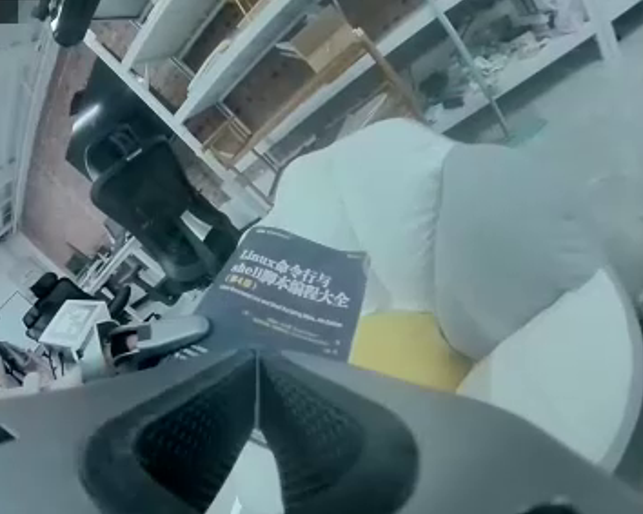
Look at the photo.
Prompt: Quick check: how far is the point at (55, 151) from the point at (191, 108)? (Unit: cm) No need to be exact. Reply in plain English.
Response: The direct distance between the point at (55, 151) and the point at (191, 108) works out to 243 centimetres.

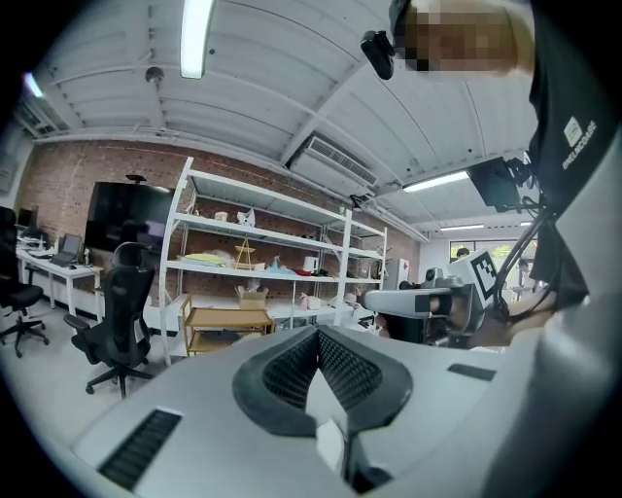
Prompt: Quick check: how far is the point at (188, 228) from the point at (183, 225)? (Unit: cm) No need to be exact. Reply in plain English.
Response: The direct distance between the point at (188, 228) and the point at (183, 225) works out to 9 centimetres.

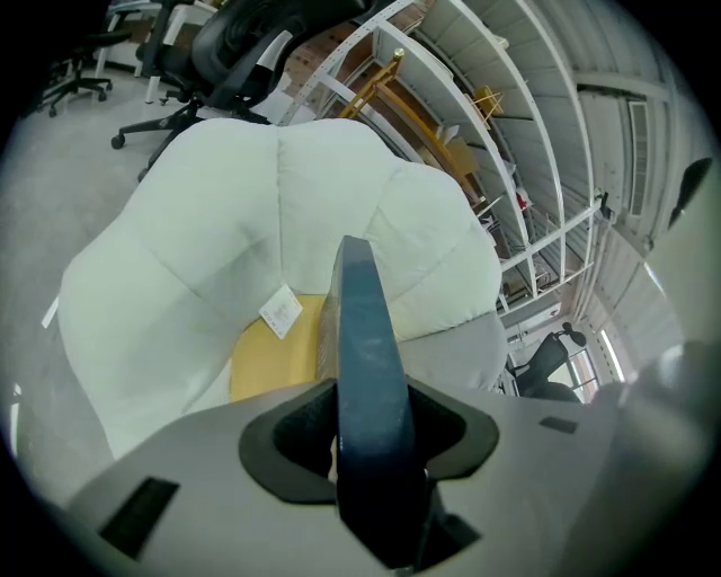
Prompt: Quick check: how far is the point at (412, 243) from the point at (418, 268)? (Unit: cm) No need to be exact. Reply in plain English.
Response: The direct distance between the point at (412, 243) and the point at (418, 268) works out to 6 centimetres.

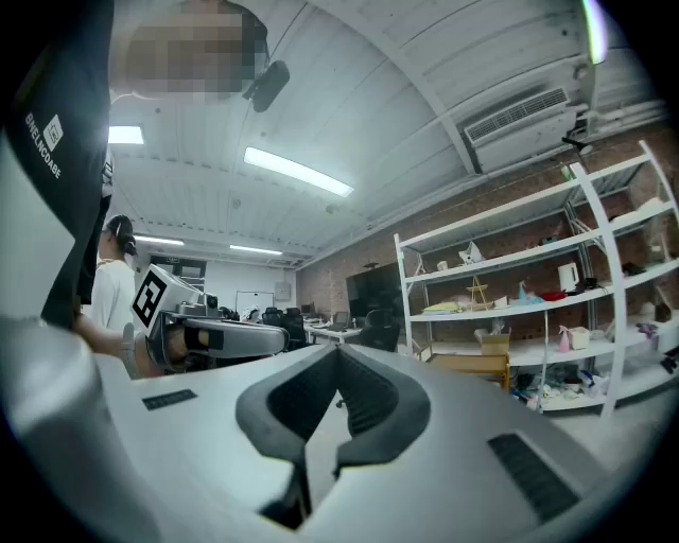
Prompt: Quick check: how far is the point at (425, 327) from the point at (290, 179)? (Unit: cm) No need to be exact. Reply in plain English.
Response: The direct distance between the point at (425, 327) and the point at (290, 179) works out to 274 centimetres.

